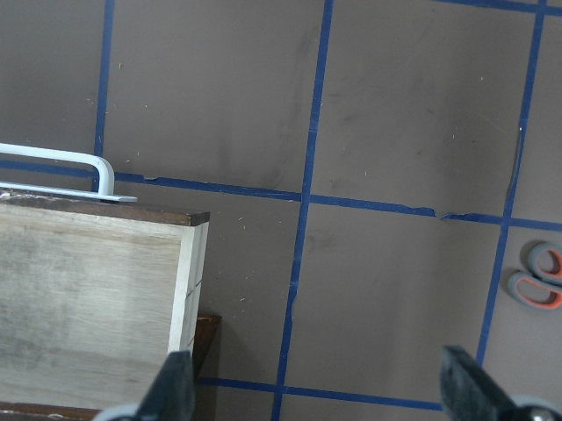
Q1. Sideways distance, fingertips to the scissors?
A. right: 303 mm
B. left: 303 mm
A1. A.

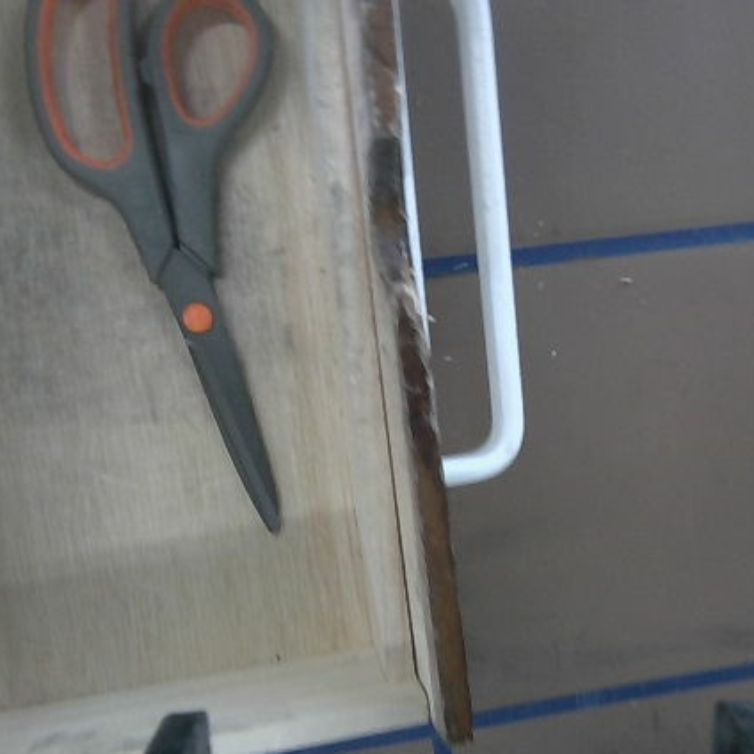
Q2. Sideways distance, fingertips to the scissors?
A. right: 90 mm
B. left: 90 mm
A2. B.

